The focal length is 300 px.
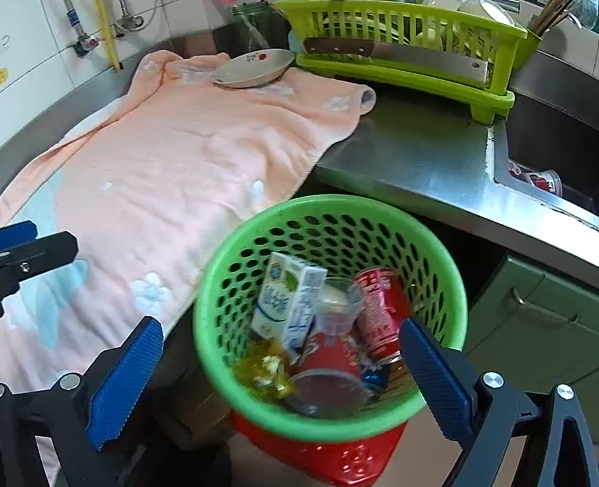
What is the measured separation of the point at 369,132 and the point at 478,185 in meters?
0.17

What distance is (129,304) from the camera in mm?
254

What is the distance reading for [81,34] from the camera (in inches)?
16.10

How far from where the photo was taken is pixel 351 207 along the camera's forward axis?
359 millimetres

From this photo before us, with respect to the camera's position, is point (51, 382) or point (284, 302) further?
point (284, 302)

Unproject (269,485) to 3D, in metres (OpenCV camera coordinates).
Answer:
(-0.075, 0.734, 0.691)

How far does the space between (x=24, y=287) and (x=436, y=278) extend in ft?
1.69

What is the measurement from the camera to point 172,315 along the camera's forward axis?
0.939ft

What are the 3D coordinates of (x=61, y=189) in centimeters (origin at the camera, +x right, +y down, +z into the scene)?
(-42.4, -9.4, 40.7)

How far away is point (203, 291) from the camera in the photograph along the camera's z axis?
294 millimetres

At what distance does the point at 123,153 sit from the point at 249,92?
26.4cm

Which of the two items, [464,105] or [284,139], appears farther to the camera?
[464,105]

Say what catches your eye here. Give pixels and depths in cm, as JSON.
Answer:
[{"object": "red stool", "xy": [343, 455], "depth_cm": 38.2}]

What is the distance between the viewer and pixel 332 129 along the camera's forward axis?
0.38 m

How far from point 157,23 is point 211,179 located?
2.092 feet

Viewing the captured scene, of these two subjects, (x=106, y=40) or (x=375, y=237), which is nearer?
(x=375, y=237)

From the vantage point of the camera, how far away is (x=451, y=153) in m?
0.36

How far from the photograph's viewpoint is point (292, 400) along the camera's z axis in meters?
0.29
